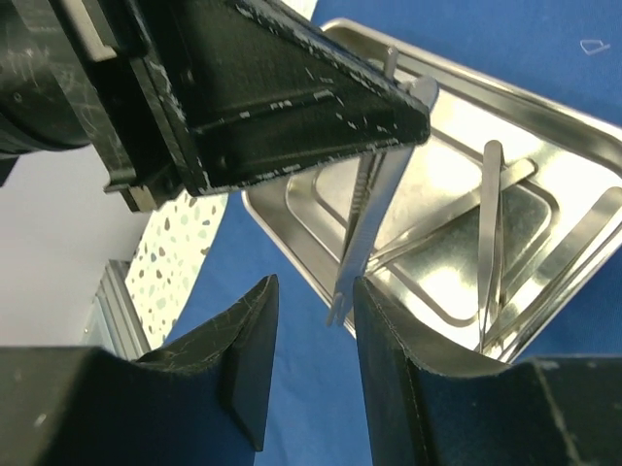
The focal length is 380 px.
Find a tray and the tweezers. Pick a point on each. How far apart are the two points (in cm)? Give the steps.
Tray: pixel (562, 213), depth ≈ 19.8 cm
Tweezers: pixel (491, 208), depth ≈ 21.8 cm
Difference in the image plane ≈ 2.9 cm
Depth difference = 21.8 − 19.8 = 2.0 cm
Total distance = √(difference in the image plane² + depth difference²) = √(2.9² + 2.0²) = 3.5 cm
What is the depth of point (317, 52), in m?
0.116
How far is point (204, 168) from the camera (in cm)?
12.7
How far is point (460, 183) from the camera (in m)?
0.236
